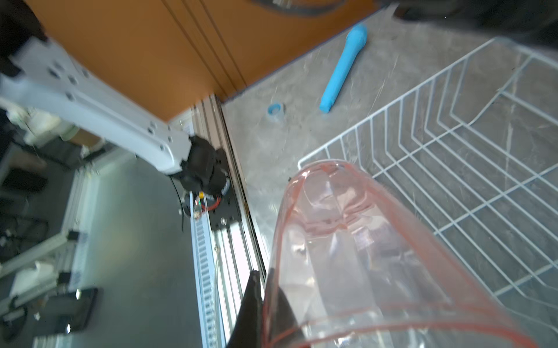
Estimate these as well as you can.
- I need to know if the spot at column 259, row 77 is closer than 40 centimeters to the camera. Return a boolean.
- false
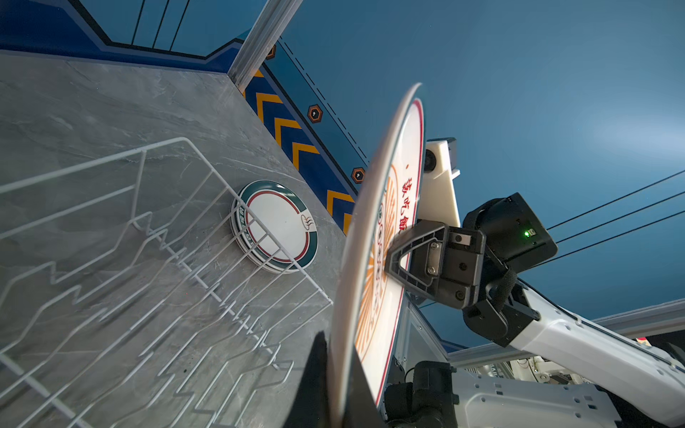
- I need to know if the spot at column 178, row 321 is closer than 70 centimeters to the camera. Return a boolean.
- true
